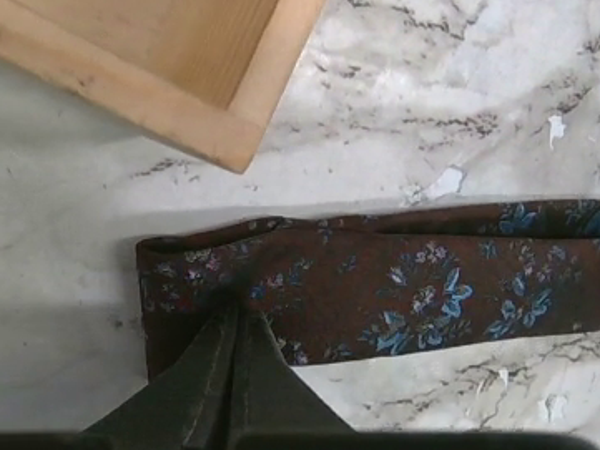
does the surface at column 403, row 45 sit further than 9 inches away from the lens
no

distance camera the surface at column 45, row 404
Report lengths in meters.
About 0.138 meters from the camera.

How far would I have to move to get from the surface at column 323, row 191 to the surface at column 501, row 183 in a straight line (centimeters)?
approx 5.8 centimeters

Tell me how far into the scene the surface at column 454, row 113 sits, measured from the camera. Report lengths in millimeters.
Estimated at 173 millimeters.

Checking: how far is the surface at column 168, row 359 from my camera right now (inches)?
5.7 inches or so.

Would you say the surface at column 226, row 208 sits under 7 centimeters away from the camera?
no

